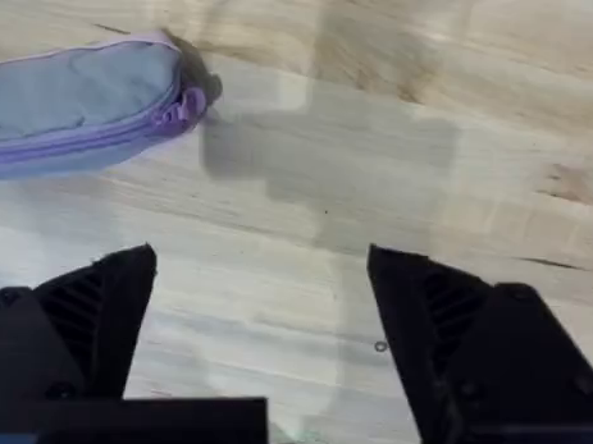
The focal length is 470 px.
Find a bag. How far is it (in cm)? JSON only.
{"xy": [64, 110], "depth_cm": 27.3}
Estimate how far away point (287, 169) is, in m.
0.382
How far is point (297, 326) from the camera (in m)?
0.442
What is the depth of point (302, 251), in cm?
41.1
